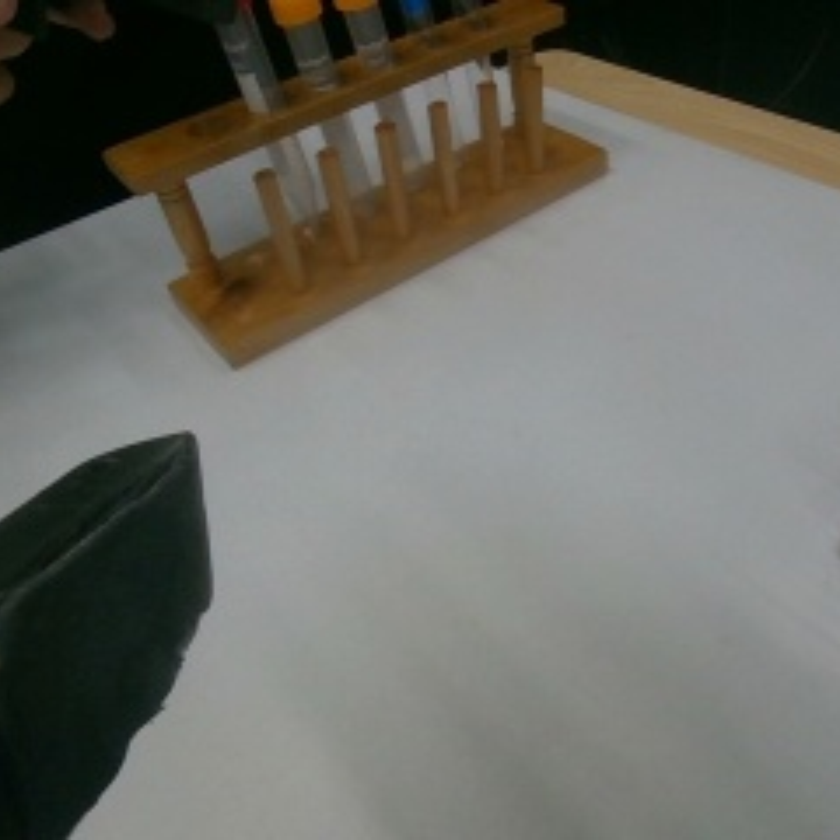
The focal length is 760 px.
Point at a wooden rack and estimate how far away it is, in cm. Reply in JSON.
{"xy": [260, 292], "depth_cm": 36.1}
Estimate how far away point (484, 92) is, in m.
0.369
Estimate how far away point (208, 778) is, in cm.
21.7
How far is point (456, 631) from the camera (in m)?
0.244
